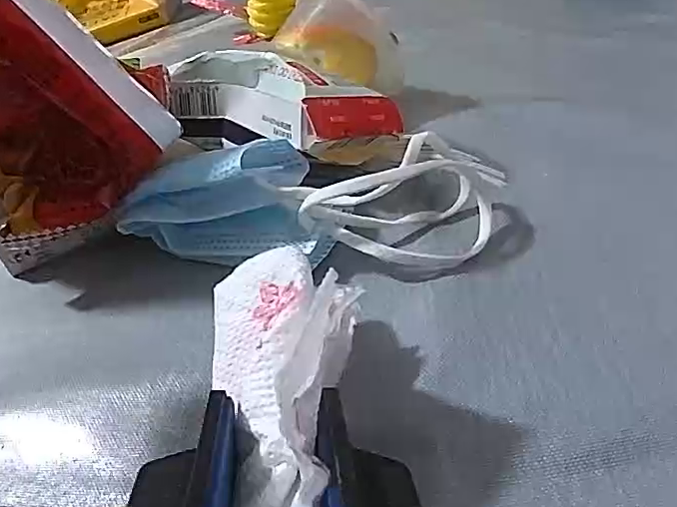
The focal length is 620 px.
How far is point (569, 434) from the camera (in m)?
0.11
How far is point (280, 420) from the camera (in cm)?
10.6
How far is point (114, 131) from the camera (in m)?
0.18
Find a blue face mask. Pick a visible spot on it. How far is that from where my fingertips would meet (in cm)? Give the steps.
Where the fingertips would meet: pixel (286, 425), depth ≈ 12.9 cm
Blue face mask: pixel (223, 206), depth ≈ 17.9 cm
Ahead = object depth − fingertip depth = 17.9 − 12.9 = 5.0 cm
Right of the fingertips ≈ -1.8 cm
Down from the fingertips ≈ -5.1 cm
Straight-line distance = √(ahead² + right² + down²) = √(5.0² + (-1.8)² + (-5.1)²) = 7.4 cm
